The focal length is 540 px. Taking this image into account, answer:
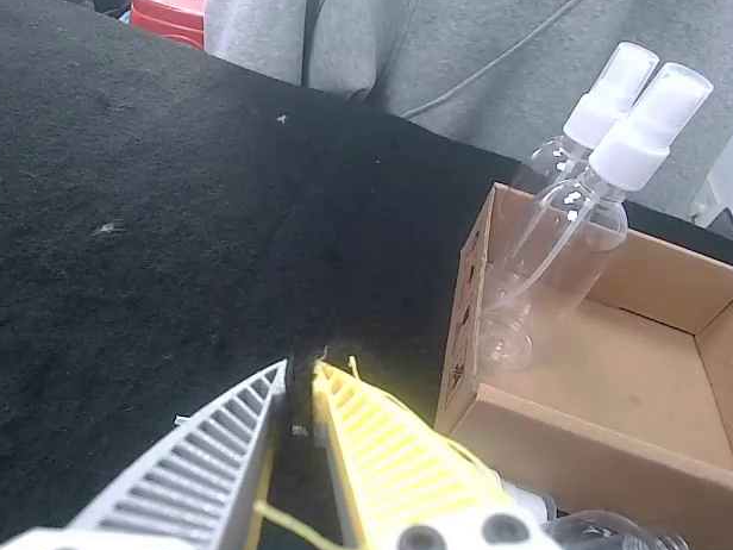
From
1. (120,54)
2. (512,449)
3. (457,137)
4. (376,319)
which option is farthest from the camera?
(457,137)

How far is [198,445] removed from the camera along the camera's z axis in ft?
0.32

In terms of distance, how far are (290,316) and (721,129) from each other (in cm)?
55.8

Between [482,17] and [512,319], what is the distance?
1.080ft

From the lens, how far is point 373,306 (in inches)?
11.62

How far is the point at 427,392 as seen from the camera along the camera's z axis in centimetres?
26.6

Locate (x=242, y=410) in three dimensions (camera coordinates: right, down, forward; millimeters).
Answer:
(-26, 28, 112)

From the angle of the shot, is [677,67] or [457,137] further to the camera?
[457,137]

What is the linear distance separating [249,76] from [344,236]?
0.626 ft

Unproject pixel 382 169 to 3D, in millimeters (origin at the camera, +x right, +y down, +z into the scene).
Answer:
(12, -77, 392)

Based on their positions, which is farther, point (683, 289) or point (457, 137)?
point (457, 137)

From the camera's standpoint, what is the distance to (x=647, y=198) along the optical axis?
648 mm

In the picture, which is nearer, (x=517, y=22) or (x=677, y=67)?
(x=677, y=67)

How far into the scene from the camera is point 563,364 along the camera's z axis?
0.29m

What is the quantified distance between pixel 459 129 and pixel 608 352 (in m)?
0.34

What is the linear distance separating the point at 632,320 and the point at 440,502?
0.946 ft

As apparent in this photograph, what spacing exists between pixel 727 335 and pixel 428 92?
0.35 meters

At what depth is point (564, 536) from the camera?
210 millimetres

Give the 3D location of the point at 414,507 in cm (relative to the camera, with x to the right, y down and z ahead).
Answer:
(0.8, 3.7, 8.7)

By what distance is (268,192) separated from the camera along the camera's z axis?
0.34 metres

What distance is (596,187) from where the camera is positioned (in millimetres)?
250

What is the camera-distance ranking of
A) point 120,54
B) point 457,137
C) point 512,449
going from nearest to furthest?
point 512,449, point 120,54, point 457,137

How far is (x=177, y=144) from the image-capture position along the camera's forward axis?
351mm
